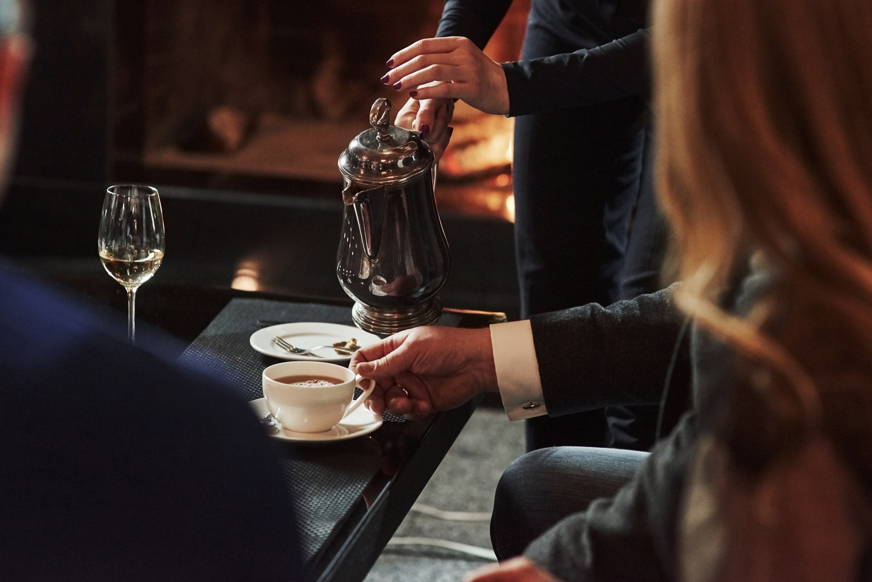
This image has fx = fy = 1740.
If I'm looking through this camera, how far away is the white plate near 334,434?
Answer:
187 centimeters
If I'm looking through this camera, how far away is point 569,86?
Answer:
249 centimeters
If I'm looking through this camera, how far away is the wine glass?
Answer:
208 centimeters
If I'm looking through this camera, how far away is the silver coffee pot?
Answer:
217 centimeters
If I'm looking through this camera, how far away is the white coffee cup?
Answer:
184 centimeters
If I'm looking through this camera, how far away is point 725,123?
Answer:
147 centimeters
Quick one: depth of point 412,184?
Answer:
217 centimeters
